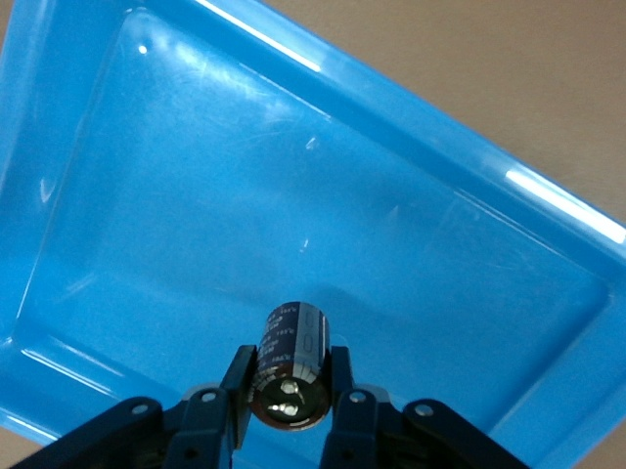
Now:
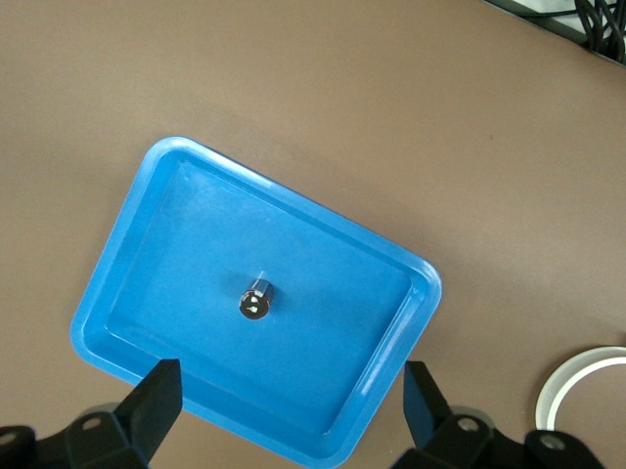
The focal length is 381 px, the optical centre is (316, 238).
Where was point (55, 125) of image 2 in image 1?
out of view
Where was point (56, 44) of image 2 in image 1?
out of view
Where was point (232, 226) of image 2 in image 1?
[244, 161]
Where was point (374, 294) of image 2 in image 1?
[526, 313]
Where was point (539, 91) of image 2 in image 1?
out of view
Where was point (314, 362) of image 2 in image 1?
hidden
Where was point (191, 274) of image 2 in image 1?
[162, 256]
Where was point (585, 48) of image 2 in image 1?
out of view
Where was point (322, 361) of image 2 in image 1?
hidden
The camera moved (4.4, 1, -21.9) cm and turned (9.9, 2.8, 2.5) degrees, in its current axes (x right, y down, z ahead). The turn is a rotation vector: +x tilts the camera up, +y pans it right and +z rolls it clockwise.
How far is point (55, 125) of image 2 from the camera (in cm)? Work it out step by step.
Same point in image 1: out of view, so can't triangulate
Estimated depth ≈ 39.6 cm
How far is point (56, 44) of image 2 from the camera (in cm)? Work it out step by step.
Same point in image 1: out of view, so can't triangulate
Estimated depth ≈ 38.5 cm
